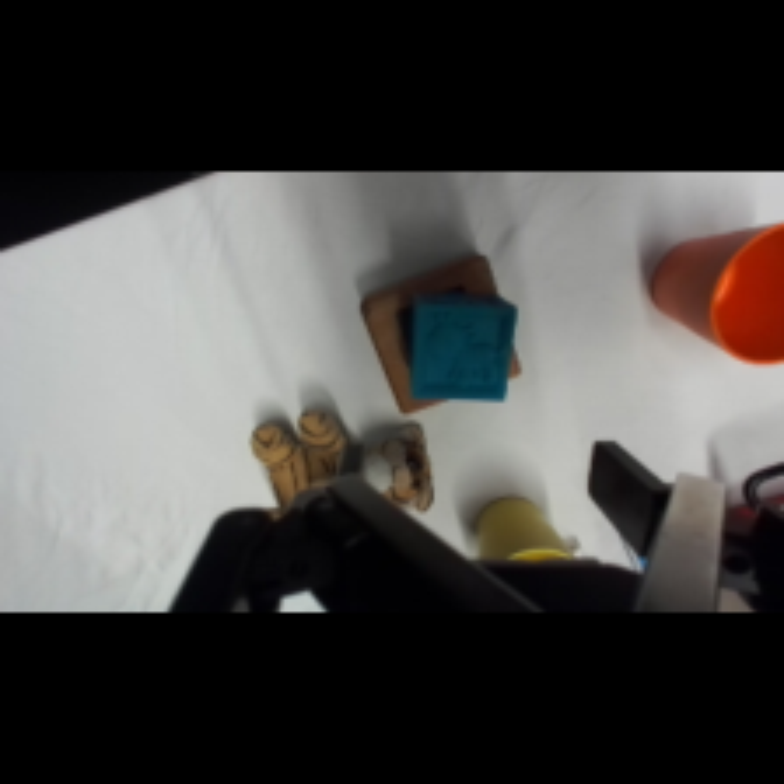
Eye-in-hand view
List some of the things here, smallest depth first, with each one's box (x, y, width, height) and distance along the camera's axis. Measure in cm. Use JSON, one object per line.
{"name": "teal square box", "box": [413, 294, 105, 108], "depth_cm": 24.0}
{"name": "brown wooden coaster", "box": [360, 256, 137, 157], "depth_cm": 27.4}
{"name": "orange cup", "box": [651, 224, 133, 140], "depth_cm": 29.4}
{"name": "yellow cup", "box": [476, 500, 98, 64], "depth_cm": 31.4}

